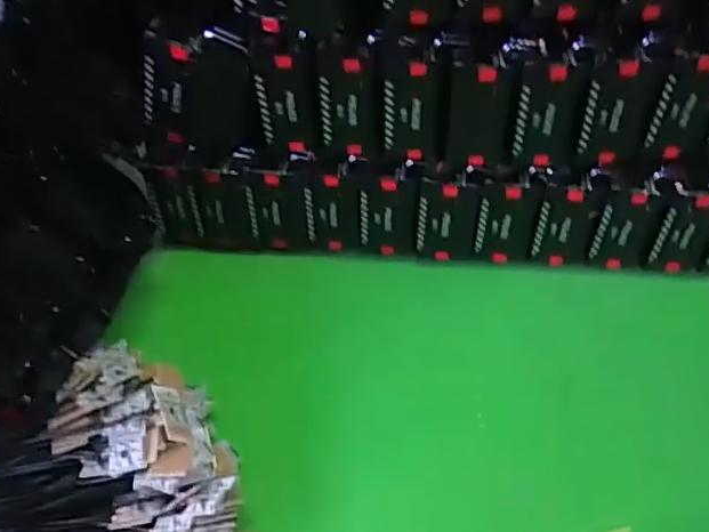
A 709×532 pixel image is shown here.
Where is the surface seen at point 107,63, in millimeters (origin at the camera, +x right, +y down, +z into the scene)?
(-248, -204, 655)

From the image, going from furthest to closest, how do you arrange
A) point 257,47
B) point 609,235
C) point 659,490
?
point 609,235
point 257,47
point 659,490

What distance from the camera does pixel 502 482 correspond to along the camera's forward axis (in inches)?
18.67

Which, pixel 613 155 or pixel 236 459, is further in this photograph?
pixel 613 155

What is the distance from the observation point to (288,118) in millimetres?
569

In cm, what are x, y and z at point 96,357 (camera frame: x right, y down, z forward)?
(-21.3, 7.6, 53.6)

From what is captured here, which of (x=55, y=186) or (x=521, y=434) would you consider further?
(x=55, y=186)

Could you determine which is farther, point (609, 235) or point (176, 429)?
point (609, 235)

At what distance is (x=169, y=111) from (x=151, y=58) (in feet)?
0.172

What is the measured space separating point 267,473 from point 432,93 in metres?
0.330

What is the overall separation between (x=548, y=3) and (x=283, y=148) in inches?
10.05

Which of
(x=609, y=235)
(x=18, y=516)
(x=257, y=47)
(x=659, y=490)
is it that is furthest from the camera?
(x=609, y=235)

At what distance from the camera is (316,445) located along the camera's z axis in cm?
49.9

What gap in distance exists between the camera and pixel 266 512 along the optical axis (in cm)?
45.5

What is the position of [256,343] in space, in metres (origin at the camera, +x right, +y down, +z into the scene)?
(-0.089, 0.070, 0.589)

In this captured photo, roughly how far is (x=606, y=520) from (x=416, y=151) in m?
0.334

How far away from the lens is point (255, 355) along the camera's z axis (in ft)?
1.883

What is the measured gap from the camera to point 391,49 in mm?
514

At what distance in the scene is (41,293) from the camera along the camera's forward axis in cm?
58.9

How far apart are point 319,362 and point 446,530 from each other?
7.36 inches

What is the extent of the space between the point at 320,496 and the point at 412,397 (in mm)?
117

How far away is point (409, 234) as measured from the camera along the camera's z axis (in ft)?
2.120

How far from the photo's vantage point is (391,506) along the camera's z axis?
459 millimetres
